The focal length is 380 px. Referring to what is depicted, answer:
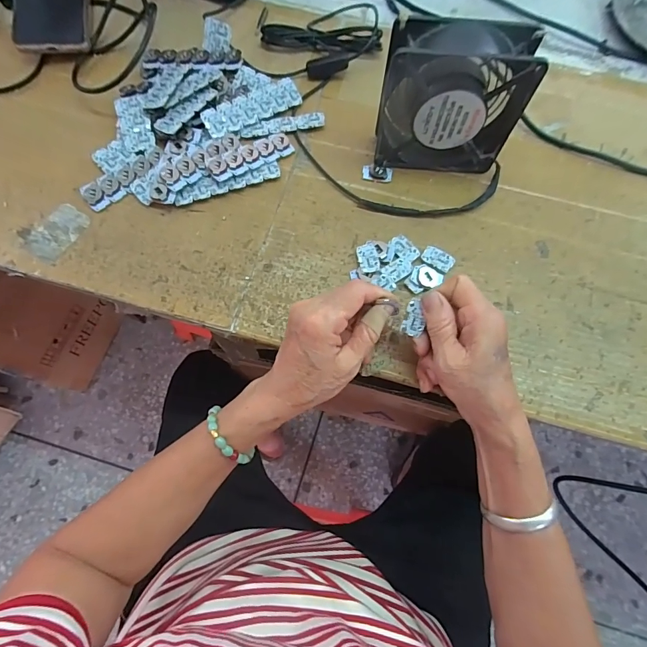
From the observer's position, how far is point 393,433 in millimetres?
1063

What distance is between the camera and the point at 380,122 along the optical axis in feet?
1.216

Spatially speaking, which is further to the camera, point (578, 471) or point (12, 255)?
point (578, 471)

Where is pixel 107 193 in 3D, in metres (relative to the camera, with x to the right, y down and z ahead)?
(-0.212, -0.127, 0.386)

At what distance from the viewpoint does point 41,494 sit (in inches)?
39.53

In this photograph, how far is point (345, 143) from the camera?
1.363ft

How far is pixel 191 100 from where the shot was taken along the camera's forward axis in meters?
0.404

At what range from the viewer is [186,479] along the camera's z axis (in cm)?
30.3

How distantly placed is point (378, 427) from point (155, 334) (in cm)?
71.7

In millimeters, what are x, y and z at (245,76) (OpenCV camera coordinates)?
(-85, -267, 429)

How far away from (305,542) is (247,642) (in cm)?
18.1

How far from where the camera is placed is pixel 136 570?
30.2 centimetres

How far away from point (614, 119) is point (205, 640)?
1.995 ft

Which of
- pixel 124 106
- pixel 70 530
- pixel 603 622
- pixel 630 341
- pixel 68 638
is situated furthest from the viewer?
pixel 603 622

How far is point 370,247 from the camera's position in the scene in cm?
36.6

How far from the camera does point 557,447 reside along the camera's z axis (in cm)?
106.7

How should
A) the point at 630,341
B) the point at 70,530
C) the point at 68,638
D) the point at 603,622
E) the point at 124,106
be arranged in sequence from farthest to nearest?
1. the point at 603,622
2. the point at 124,106
3. the point at 630,341
4. the point at 70,530
5. the point at 68,638

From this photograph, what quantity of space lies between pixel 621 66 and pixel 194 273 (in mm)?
541

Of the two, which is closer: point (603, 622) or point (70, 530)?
point (70, 530)

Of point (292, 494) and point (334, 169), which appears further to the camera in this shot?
point (292, 494)

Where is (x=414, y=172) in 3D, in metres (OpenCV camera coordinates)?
(0.095, -0.156, 0.403)

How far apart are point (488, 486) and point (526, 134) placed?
1.187 feet

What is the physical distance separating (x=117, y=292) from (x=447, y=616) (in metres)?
0.513
